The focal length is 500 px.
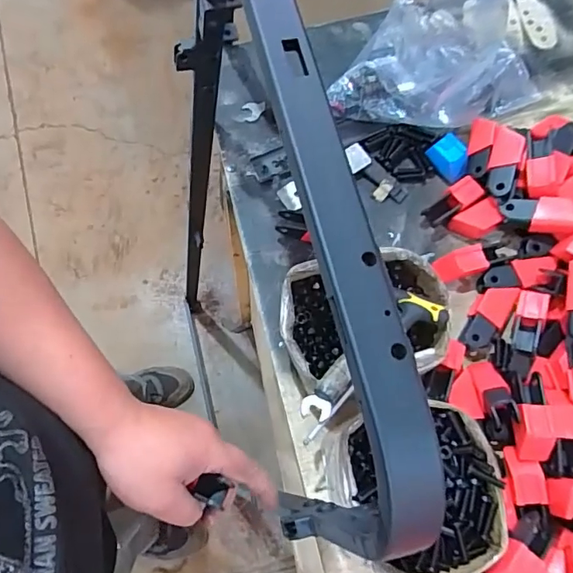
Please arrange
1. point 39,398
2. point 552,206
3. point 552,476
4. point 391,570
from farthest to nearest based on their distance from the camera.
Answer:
point 552,206 → point 552,476 → point 391,570 → point 39,398

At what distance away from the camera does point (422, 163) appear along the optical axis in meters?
0.66

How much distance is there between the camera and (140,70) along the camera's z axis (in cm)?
157.1

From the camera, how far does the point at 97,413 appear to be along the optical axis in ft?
1.15

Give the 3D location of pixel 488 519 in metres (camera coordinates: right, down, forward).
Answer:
(0.184, 0.216, 0.478)

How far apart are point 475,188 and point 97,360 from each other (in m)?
0.48

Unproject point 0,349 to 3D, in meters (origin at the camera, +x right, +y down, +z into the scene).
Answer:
(-0.198, 0.044, 0.322)

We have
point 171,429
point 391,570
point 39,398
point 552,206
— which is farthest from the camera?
point 552,206

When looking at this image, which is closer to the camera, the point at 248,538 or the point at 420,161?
the point at 420,161

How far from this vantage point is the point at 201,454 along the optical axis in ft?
1.24

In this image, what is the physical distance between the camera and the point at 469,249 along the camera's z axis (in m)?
0.60

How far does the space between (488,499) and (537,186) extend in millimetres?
350

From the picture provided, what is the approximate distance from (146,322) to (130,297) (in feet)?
0.28

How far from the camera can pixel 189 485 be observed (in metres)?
0.39

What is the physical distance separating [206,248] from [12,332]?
108.4 cm

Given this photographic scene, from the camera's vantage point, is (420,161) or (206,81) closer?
(206,81)

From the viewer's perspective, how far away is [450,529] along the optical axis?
483 millimetres

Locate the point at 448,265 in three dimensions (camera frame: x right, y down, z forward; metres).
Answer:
(0.182, -0.022, 0.604)

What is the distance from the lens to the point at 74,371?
1.136 ft

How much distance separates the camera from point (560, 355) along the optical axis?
1.855 feet

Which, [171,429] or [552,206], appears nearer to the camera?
[171,429]

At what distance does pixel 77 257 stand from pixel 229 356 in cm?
51.7

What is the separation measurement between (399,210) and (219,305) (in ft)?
2.68
